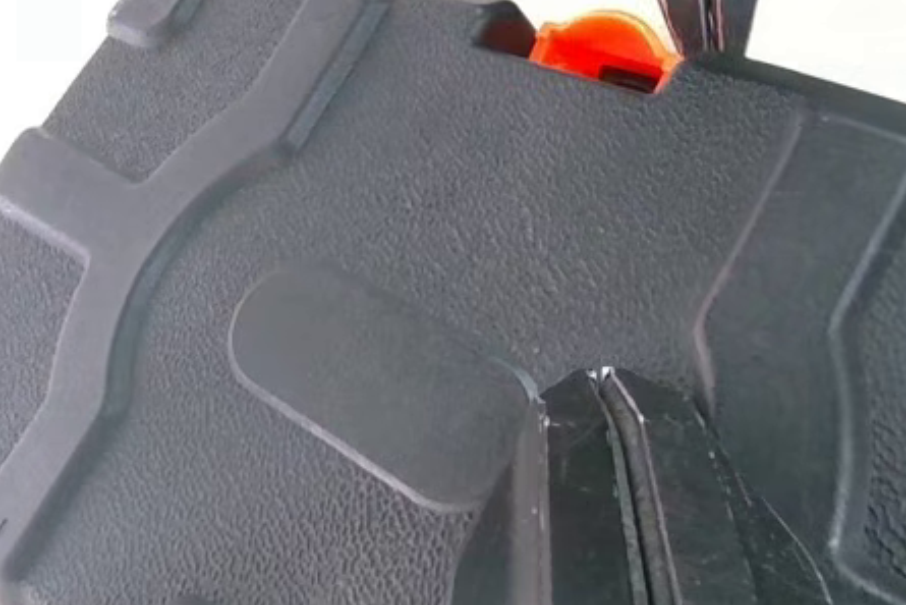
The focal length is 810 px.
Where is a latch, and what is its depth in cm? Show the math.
Location: (599, 43)
Edge pixels: (598, 81), (615, 12)
Size in pixels = √((615 − 598)² + (81 − 12)²) = 71 px
Real size ≈ 1.1 cm
Distance from the camera = focal length × real size / size in pixels = 810 × 1.1 / 71 = 12.5 cm
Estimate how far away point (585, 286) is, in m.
0.115
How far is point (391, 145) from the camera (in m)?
0.140
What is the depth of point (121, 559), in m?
0.131
